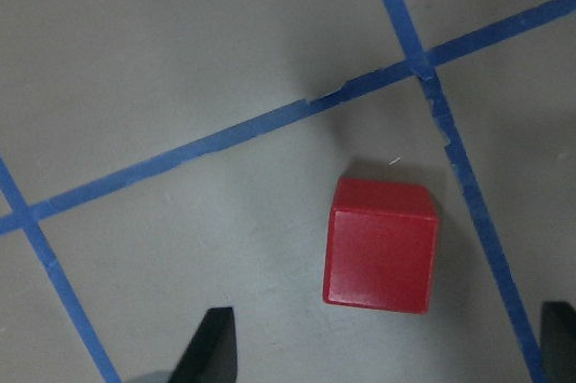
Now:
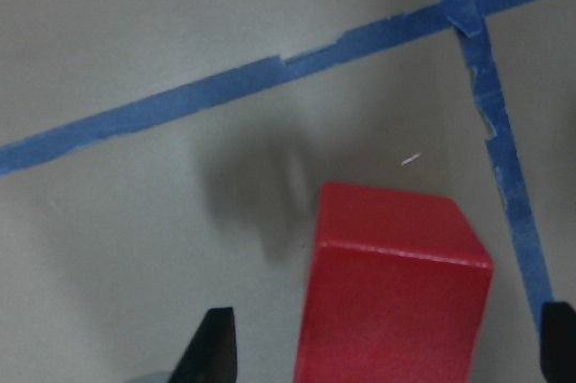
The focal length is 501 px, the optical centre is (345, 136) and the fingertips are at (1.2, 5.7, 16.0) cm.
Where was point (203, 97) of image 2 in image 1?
[259, 127]
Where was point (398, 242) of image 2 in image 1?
[380, 208]
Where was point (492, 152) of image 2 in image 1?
[449, 154]
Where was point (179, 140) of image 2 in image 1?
[246, 155]
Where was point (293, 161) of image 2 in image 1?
[319, 164]
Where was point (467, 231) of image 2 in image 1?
[425, 201]
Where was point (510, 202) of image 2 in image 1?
[465, 187]
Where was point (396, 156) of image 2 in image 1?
[385, 159]
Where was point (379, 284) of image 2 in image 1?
[370, 234]
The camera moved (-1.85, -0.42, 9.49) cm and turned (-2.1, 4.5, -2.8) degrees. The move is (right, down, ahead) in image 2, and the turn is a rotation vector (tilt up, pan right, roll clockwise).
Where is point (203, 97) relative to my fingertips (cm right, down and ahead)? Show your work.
In image 1: (259, 127)
Lens distortion: small, but the shift is too small to rely on once the turn is undone
Estimated depth ≈ 17.0 cm
Right of the camera = (x − centre x) × depth ÷ focal length = (203 − 345) × 17.0 ÷ 501 = -4.8 cm
Down from the camera = (y − centre y) × depth ÷ focal length = (97 − 136) × 17.0 ÷ 501 = -1.3 cm
From the fingertips = (right, down, depth) − fingertips = (-4.8, -1.3, 17.0) − (1.2, 5.7, 16.0) = (-6.0, -7.0, 1.0) cm
Between the fingers? no
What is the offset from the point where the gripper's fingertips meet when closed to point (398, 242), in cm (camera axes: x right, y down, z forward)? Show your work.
In image 1: (380, 208)
Lens distortion: small
With the camera's turn undone = (380, 208) rotated by (2.1, -4.5, 2.8) degrees = (337, 190)
Shift in x = 337 − 398 = -61 px
Pixels from centre = 337 − 345 = -8 px
Depth = (focal length × move right − pixels from centre × move ahead) ÷ shift = (501 × (-1.85) − (-8) × 9.49) ÷ (-61) = (-926.85 − (-75.92)) ÷ (-61) = -850.93 ÷ (-61) = 13.9 cm
Right of the camera = (x − centre x) × depth ÷ focal length = (398 − 345) × 13.9 ÷ 501 = 1.5 cm
Down from the camera = (y − centre y) × depth ÷ focal length = (242 − 136) × 13.9 ÷ 501 = 2.9 cm
From the fingertips = (right, down, depth) − fingertips = (1.5, 2.9, 13.9) − (1.2, 5.7, 16.0) = (0.3, -2.8, -2.1) cm
Between the fingers? no
